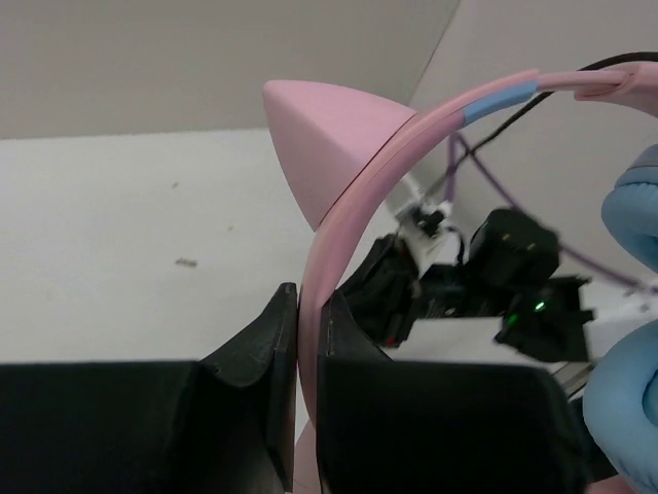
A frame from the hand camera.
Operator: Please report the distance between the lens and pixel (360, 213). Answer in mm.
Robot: 117 mm
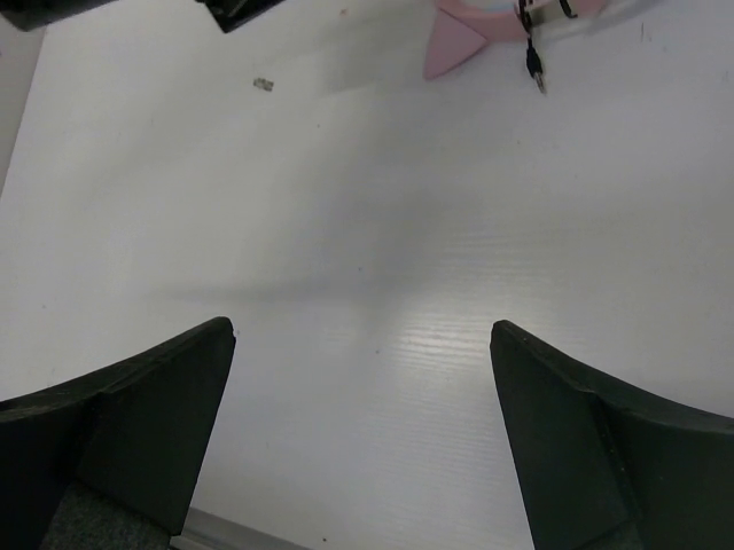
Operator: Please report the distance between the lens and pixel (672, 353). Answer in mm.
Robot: 229 mm
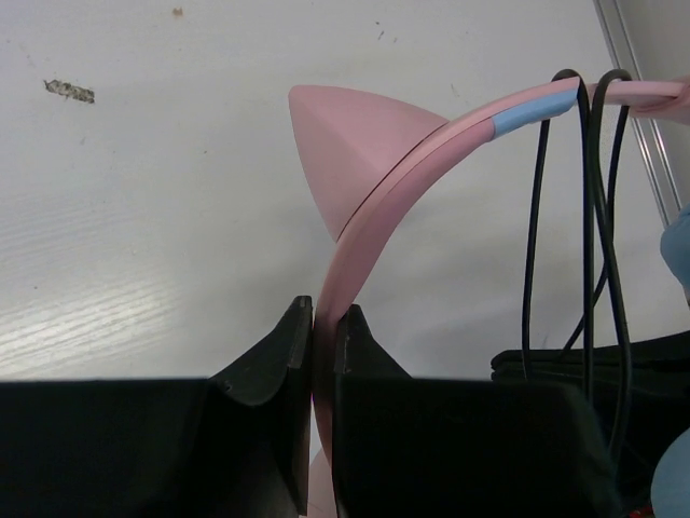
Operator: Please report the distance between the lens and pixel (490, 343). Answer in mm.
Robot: 390 mm
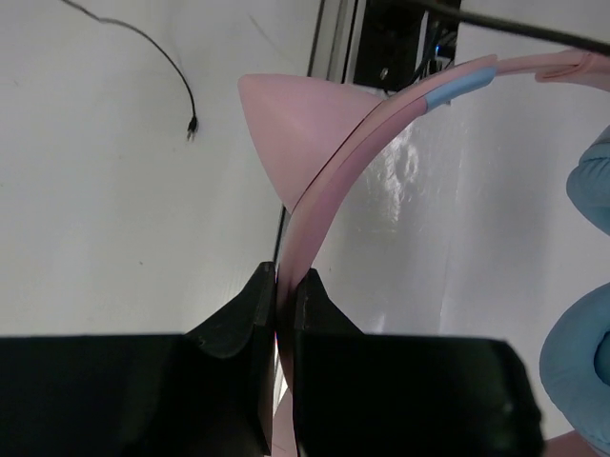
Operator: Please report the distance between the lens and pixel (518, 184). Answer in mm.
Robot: 436 mm
